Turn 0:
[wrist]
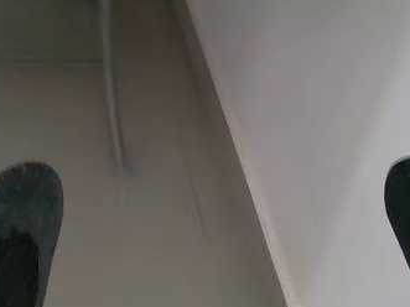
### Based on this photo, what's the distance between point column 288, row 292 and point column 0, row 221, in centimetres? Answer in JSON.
{"answer_cm": 77}

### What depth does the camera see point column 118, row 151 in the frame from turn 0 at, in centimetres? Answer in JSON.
{"answer_cm": 98}

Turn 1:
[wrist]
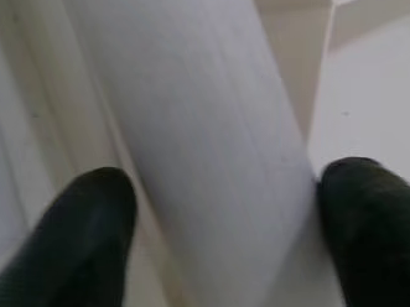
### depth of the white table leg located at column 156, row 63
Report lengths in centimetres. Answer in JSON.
{"answer_cm": 8}

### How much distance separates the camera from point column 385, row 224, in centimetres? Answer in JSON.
{"answer_cm": 7}

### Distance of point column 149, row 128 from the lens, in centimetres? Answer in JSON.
{"answer_cm": 9}

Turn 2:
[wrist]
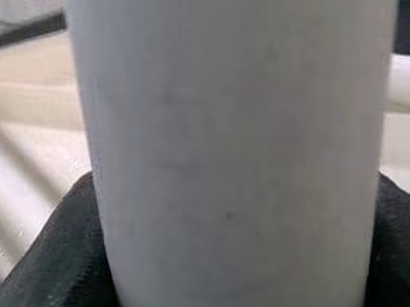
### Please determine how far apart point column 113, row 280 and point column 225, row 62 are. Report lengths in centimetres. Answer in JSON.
{"answer_cm": 3}

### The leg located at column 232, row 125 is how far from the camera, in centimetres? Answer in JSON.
{"answer_cm": 5}

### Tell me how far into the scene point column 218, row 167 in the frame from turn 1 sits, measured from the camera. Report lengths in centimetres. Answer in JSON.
{"answer_cm": 9}

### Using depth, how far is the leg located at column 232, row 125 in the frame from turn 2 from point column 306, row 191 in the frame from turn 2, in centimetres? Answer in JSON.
{"answer_cm": 1}

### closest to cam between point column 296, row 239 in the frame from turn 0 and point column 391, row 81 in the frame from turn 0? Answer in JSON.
{"answer": "point column 391, row 81 in the frame from turn 0"}

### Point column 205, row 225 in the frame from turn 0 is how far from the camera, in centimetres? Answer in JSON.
{"answer_cm": 94}

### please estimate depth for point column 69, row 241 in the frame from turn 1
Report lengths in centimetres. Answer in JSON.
{"answer_cm": 7}

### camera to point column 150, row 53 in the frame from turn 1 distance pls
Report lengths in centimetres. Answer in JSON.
{"answer_cm": 8}

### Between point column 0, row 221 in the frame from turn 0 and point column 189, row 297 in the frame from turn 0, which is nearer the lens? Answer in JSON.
{"answer": "point column 0, row 221 in the frame from turn 0"}

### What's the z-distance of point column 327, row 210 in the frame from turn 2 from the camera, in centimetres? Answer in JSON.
{"answer_cm": 6}

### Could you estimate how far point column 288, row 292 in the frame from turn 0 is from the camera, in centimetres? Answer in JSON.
{"answer_cm": 80}

